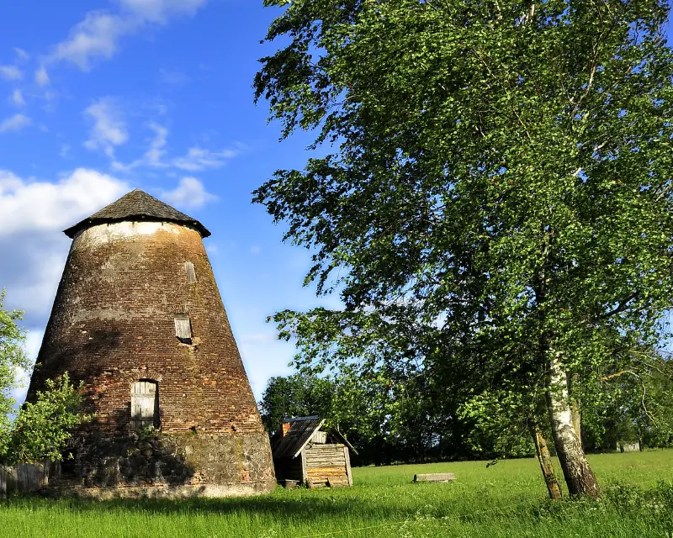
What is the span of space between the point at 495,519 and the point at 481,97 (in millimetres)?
7153

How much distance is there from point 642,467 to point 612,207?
82.7ft

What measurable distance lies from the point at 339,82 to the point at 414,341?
16.0ft

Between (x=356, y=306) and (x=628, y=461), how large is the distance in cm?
3310

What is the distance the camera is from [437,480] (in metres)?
29.1

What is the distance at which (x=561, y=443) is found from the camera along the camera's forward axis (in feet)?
35.1

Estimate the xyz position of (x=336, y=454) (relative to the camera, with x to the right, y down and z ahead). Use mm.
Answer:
(-20, 8796, 29250)

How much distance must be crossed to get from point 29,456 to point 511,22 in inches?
617

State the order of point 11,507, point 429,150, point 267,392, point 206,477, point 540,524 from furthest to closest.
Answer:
point 267,392 > point 206,477 > point 11,507 > point 429,150 > point 540,524

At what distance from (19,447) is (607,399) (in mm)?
14194

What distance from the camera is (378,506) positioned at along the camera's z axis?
1527 centimetres

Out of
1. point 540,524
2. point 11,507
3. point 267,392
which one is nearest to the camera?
point 540,524

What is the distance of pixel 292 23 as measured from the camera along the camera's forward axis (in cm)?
1309

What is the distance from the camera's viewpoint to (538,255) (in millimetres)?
9680

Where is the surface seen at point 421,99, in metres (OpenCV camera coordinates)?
(1.44, -2.89, 10.53)

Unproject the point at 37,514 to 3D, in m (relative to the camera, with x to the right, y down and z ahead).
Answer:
(-6.90, 5.68, 14.23)

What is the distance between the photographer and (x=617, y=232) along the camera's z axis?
28.3 ft

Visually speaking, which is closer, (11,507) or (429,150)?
(429,150)

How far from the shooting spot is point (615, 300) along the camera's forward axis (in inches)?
372

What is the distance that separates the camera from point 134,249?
22953mm

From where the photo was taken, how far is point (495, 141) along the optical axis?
9.83 meters

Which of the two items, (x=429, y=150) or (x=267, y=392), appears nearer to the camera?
(x=429, y=150)

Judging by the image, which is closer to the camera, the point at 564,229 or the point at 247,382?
the point at 564,229
